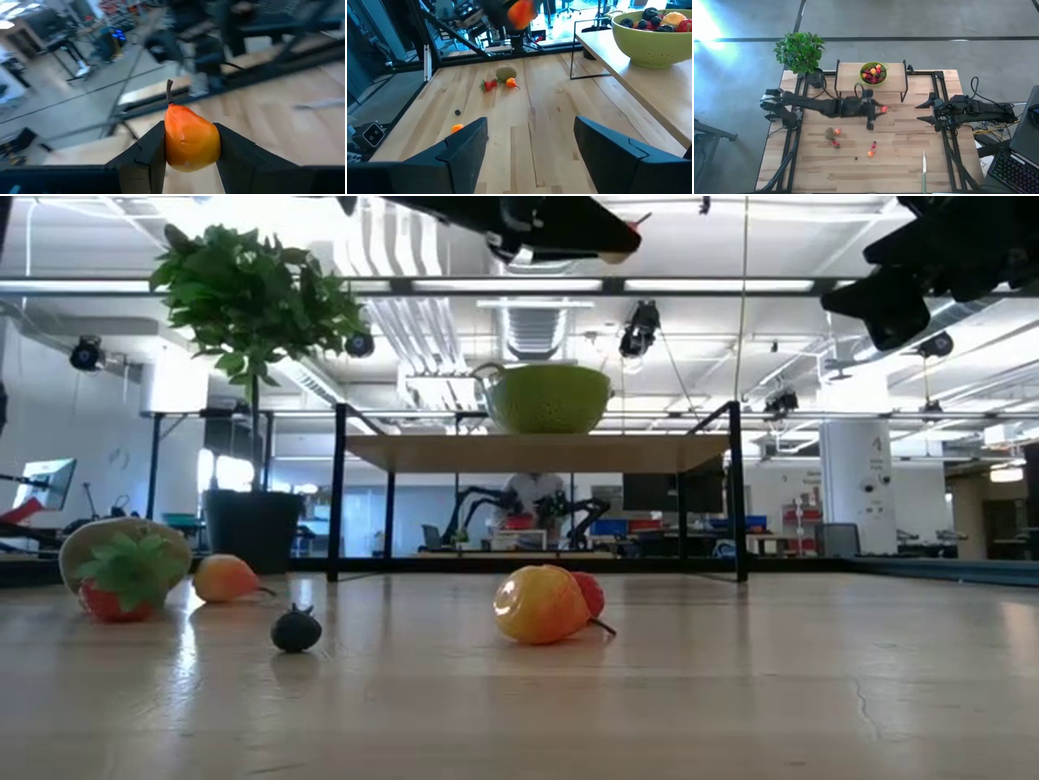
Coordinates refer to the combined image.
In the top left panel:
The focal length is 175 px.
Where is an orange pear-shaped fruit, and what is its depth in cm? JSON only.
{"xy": [189, 138], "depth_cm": 8.2}
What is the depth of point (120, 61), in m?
4.046
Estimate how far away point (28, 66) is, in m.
4.560
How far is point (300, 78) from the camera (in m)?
0.445
